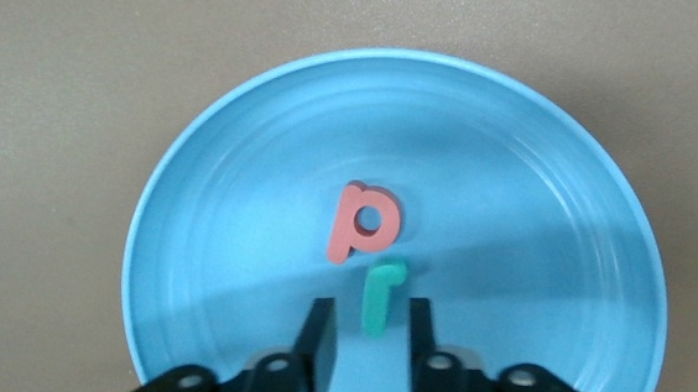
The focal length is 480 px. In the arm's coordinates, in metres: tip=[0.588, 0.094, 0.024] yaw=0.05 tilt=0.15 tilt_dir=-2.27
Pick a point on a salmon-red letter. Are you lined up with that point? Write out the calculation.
Salmon-red letter: at (363, 224)
Where the gripper would land: (378, 296)
Offset right in the picture ~ -0.006 m
Offset up in the picture ~ 0.027 m
Picture right, in the arm's axes = (cos(yaw), sin(yaw)) = (cos(0.05), sin(0.05)) = (0.999, 0.050)
Picture up, in the arm's axes = (-sin(yaw), cos(yaw)) = (-0.050, 0.999)
Move = offset right * picture right + offset up * picture up = -0.006 * (0.999, 0.050) + 0.027 * (-0.050, 0.999) = (-0.007, 0.027) m
New position = tip + move = (0.588, 0.094) + (-0.007, 0.027) = (0.581, 0.121) m
Distance to move = sqrt((-0.007)**2 + 0.027**2) = 0.028 m
Lined up (within 0.02 m)? 0.028 >= 0.02, so no
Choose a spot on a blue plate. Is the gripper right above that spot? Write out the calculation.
Blue plate: at (520, 191)
Where the gripper would land: (378, 296)
Offset right in the picture ~ 0.053 m
Offset up in the picture ~ 0.041 m
Picture right, in the arm's axes = (cos(yaw), sin(yaw)) = (cos(0.05), sin(0.05)) = (0.999, 0.050)
Picture up, in the arm's axes = (-sin(yaw), cos(yaw)) = (-0.050, 0.999)
Move = offset right * picture right + offset up * picture up = 0.053 * (0.999, 0.050) + 0.041 * (-0.050, 0.999) = (0.051, 0.044) m
New position = tip + move = (0.588, 0.094) + (0.051, 0.044) = (0.639, 0.138) m
Distance to move = sqrt(0.051**2 + 0.044**2) = 0.067 m
Lined up (within 0.02 m)? 0.067 >= 0.02, so no
